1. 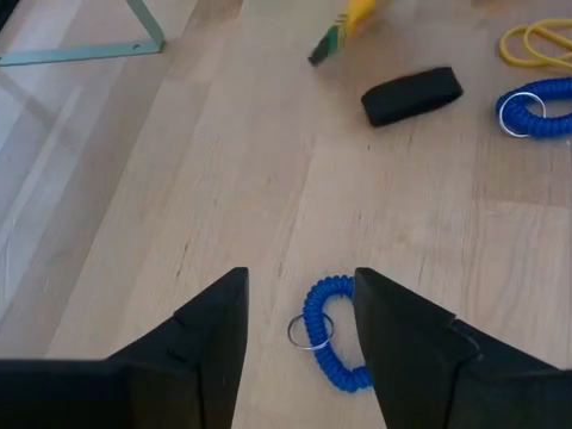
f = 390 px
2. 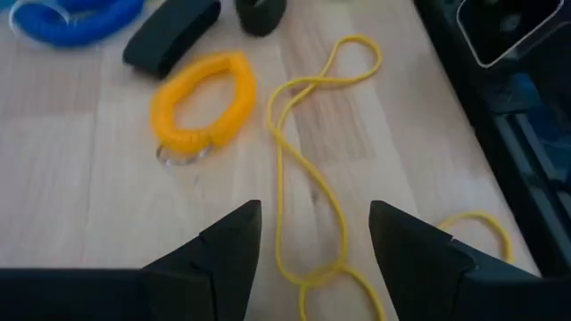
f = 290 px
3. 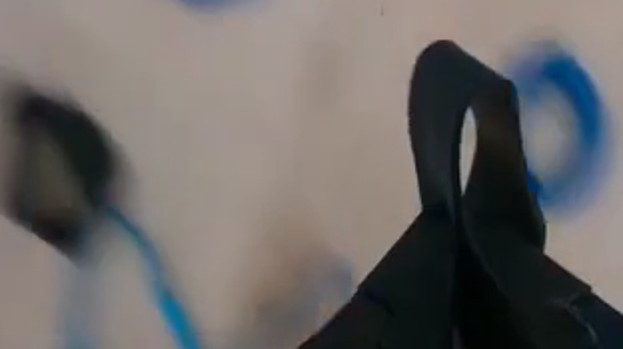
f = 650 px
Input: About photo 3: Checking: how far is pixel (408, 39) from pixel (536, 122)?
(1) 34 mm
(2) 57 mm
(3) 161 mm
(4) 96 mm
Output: 2
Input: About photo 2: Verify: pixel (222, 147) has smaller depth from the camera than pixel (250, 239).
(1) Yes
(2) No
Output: 2
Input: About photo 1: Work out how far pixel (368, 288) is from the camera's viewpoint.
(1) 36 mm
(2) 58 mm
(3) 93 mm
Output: 3
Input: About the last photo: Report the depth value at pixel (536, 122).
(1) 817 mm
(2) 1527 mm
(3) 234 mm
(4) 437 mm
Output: 3
